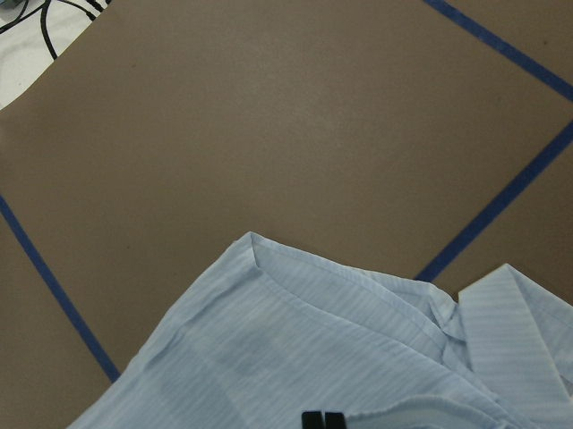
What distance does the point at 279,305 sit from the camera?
0.31 metres

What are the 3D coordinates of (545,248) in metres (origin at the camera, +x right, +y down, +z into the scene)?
(0.173, 0.023, 0.277)

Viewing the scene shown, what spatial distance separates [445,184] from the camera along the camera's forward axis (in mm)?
301

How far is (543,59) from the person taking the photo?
306 mm

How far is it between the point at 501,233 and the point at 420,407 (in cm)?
13.0

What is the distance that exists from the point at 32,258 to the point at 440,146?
1.191 feet

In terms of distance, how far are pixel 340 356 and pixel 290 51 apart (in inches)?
9.94

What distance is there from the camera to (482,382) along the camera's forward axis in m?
0.27

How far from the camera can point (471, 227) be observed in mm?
291

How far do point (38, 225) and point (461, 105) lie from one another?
0.38m

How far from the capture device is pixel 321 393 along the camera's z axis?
0.935 ft

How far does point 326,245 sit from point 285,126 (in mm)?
106

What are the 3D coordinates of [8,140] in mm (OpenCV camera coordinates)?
(-280, -73, 414)

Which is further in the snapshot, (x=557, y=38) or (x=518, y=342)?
(x=557, y=38)

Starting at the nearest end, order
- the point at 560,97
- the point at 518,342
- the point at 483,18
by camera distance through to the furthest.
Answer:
1. the point at 518,342
2. the point at 560,97
3. the point at 483,18

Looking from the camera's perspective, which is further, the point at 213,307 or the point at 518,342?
the point at 213,307

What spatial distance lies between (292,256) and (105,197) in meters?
0.18

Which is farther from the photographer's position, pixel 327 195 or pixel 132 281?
pixel 132 281

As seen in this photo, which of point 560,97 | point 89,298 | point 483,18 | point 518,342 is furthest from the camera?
point 89,298

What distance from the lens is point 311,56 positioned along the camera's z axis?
35.3 centimetres

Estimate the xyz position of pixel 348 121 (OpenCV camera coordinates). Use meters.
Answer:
(0.049, -0.074, 0.331)

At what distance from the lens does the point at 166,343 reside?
0.33 m

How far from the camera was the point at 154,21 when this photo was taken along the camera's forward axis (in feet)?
1.33
